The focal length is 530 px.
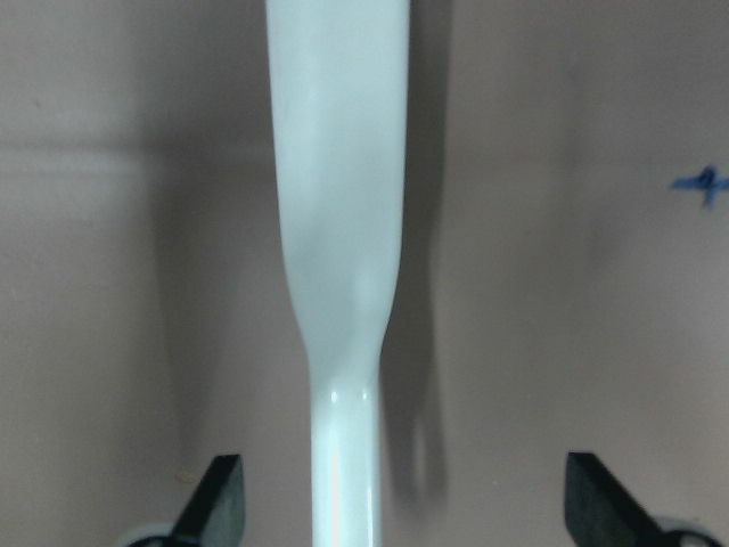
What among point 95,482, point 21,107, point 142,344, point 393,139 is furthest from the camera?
point 95,482

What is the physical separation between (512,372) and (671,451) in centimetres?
9.7

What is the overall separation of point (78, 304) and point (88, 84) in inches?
3.60

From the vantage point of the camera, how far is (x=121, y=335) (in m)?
0.233

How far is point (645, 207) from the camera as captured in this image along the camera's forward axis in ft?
0.730

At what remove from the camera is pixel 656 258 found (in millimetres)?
230

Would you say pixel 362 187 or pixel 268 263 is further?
pixel 268 263

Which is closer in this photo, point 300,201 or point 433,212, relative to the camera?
point 300,201

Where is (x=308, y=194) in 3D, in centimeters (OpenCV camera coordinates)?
(-1.8, -2.5, 16.2)

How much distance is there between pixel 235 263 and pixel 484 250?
0.349 feet

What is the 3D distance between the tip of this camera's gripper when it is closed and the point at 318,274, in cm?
6.5

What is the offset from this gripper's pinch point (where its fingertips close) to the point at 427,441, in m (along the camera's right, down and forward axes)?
(0.017, 0.023, 0.096)

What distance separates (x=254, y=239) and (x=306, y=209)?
2.53 inches

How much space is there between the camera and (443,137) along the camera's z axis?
21.0 centimetres

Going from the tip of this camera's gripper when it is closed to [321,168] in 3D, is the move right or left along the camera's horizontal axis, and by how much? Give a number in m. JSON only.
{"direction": "left", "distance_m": 0.026}

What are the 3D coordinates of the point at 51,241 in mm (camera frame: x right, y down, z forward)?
(-131, -14, 218)

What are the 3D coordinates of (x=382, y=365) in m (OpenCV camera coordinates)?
(0.007, 0.041, 0.242)

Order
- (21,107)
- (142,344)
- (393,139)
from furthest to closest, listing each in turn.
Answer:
1. (142,344)
2. (21,107)
3. (393,139)

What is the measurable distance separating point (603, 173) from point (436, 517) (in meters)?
0.185

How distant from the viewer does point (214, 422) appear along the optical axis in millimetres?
248

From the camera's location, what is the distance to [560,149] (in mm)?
213

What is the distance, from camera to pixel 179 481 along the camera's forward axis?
25.8 centimetres

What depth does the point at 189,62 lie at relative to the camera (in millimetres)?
198

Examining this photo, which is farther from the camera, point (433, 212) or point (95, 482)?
point (95, 482)

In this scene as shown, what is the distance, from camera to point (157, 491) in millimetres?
260

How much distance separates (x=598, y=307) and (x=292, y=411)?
0.148m

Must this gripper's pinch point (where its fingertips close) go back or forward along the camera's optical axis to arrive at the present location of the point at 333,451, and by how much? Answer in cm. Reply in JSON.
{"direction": "forward", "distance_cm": 2.3}
